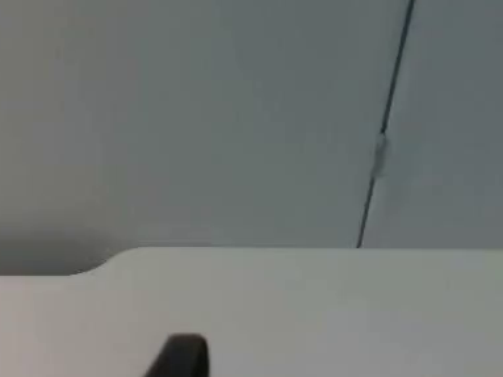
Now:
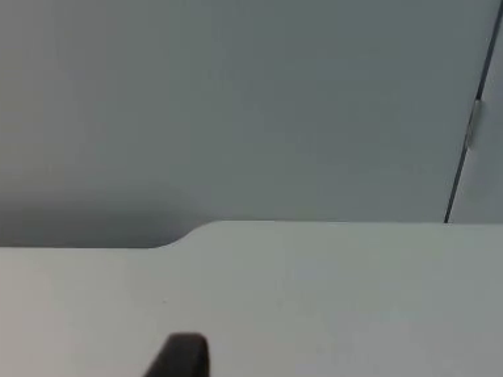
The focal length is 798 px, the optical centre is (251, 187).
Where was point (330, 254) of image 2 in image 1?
[247, 279]
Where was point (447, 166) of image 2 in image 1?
[357, 194]
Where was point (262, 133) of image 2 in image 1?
[180, 162]
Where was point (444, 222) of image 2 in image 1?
[357, 248]
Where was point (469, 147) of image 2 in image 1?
[377, 177]
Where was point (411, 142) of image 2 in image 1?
[324, 172]
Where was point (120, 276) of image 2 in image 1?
[38, 303]
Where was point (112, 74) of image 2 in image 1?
[31, 103]
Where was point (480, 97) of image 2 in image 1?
[384, 132]
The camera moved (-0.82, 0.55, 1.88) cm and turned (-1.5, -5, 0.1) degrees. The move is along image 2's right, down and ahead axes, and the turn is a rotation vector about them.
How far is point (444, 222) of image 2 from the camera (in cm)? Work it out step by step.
In image 1: (357, 248)
Lens distortion: small
Without the rotation = (357, 248) rotated by (1.5, 5, -0.1) degrees = (429, 228)
Shift in x = 429 − 444 = -15 px
Pixels from centre = 429 − 251 = 178 px
Depth = (focal length × move right − pixels from centre × move ahead) / shift = (798 × (-0.82) − 178 × 1.88) / (-15) = (-654.36 − 334.64) / (-15) = -989 / (-15) = 65.9 cm
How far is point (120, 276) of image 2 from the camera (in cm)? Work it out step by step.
In image 1: (38, 303)
Lens distortion: small
Without the rotation = (38, 303) rotated by (1.5, 5, -0.1) degrees = (112, 280)
Shift in x = 112 − 120 = -8 px, too small to triangulate
Depth by eye ≈ 63.5 cm
